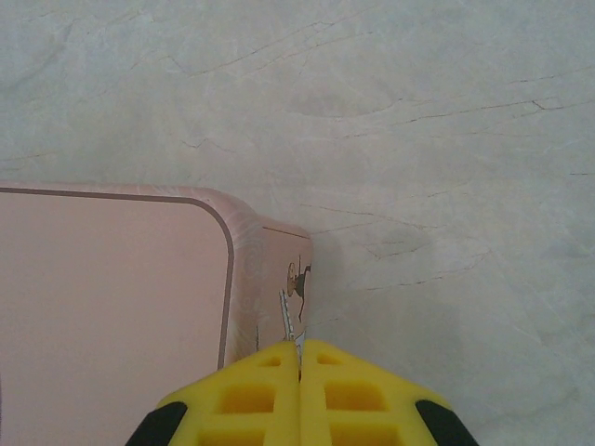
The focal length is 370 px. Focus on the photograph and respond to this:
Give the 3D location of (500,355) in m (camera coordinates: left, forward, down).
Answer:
(-0.083, 0.145, 0.052)

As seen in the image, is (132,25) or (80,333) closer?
(80,333)

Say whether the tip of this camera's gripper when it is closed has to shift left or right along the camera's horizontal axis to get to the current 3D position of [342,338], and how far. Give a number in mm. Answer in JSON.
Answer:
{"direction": "right", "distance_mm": 20}

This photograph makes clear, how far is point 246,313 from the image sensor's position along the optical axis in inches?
3.66

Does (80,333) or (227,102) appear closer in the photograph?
(80,333)

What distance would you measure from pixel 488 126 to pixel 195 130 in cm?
13.9

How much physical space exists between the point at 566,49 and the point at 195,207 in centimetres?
16.1

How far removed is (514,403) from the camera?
0.465 feet

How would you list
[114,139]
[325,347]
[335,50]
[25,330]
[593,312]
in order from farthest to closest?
[114,139]
[335,50]
[593,312]
[25,330]
[325,347]

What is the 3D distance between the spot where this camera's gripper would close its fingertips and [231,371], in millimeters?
23

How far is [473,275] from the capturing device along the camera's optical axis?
0.150m

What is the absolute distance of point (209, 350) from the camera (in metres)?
0.090

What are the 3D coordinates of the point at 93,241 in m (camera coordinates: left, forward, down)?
(0.056, 0.101, 0.005)

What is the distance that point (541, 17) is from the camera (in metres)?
0.151

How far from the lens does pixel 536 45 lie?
0.494 ft

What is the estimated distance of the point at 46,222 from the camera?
0.107 metres

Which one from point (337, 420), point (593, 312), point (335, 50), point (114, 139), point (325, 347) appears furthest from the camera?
point (114, 139)

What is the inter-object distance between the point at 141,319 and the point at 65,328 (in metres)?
0.026

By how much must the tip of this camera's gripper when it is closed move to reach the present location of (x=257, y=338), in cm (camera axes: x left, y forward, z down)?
(1.1, 0.7, -0.4)

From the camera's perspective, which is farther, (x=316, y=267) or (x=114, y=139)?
(x=114, y=139)

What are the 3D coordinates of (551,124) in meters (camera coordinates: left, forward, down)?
(-0.105, 0.147, -0.041)

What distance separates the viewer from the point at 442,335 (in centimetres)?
15.1

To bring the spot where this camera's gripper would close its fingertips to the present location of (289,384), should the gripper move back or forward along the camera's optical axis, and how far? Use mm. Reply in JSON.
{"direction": "back", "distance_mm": 23}

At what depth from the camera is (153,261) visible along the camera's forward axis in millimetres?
95

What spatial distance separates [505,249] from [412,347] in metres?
0.056

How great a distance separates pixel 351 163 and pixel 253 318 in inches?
3.76

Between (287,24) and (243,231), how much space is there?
137 mm
